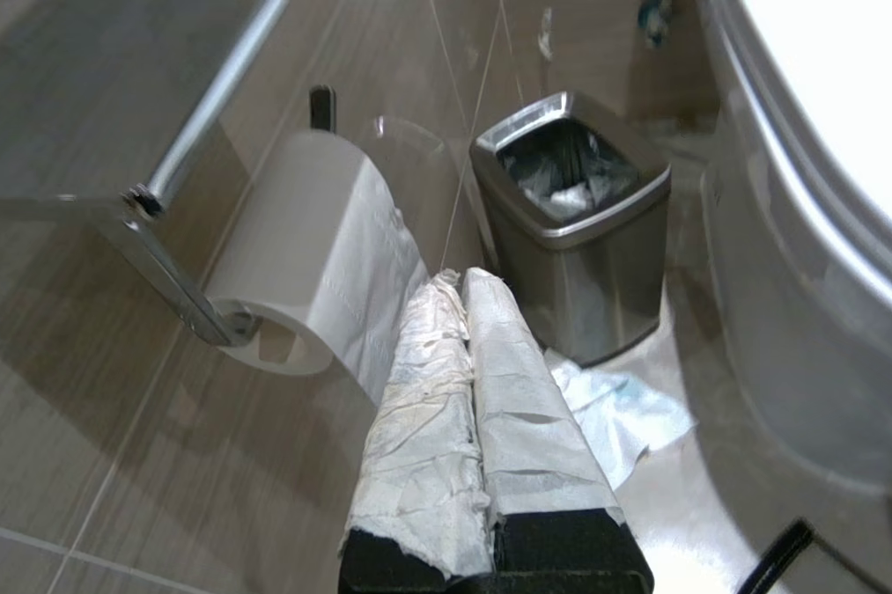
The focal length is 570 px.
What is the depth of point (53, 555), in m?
0.227
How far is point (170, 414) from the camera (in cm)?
28.8
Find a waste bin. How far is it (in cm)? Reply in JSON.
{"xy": [572, 221], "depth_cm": 64.1}
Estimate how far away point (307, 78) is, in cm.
38.9
